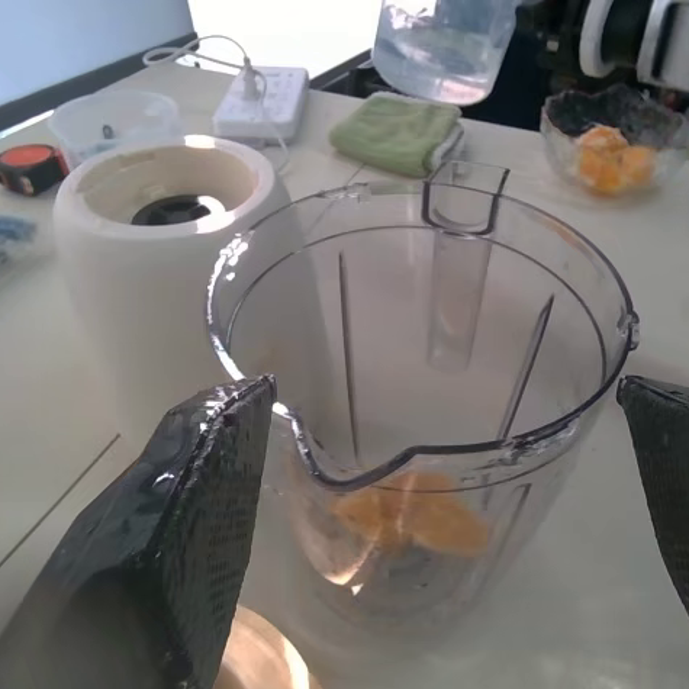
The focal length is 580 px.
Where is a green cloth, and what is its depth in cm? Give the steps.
Position in the image: (389, 134)
Endpoints: (335, 127), (441, 142)
Size in the image = sqrt((441 - 335)**2 + (142 - 127)**2) = 107 px
Physical size ~ 12.4 cm
Distance = focal length * physical size / size in the image = 580 * 12.4 / 107 = 67.2 cm
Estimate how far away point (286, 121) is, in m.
0.638
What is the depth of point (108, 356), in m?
0.286
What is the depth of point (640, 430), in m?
0.094
